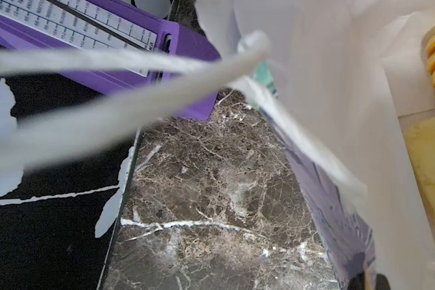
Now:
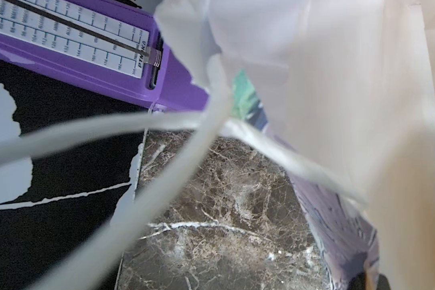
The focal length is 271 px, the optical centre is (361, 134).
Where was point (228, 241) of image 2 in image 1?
[222, 239]
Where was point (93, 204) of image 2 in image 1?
[80, 205]
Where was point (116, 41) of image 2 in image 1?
[127, 40]
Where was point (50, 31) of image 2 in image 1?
[69, 27]
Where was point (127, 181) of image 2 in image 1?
[115, 184]
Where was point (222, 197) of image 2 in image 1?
[217, 196]
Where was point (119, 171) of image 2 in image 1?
[108, 174]
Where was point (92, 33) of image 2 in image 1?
[107, 31]
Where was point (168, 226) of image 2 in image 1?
[160, 226]
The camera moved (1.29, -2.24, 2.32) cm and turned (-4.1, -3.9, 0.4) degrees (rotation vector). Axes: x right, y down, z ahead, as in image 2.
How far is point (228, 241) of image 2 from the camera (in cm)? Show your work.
In image 1: (222, 239)
Lens distortion: small, but non-square pixels can throw off triangulation
Depth by eye ≈ 30.9 cm
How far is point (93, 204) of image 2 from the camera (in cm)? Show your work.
In image 1: (80, 205)
Lens distortion: small
Without the rotation = (80, 205) rotated by (4.1, 3.9, -0.4) degrees = (120, 183)
Shift in x = 120 - 93 = 27 px
Pixels from centre = 120 - 361 = -241 px
Depth = (focal length · move right - pixels from centre · move ahead) / shift = (271 · 1.29 - (-241) · 2.32) / 27 = (349.59 - (-559.12)) / 27 = 908.71 / 27 = 33.7 cm
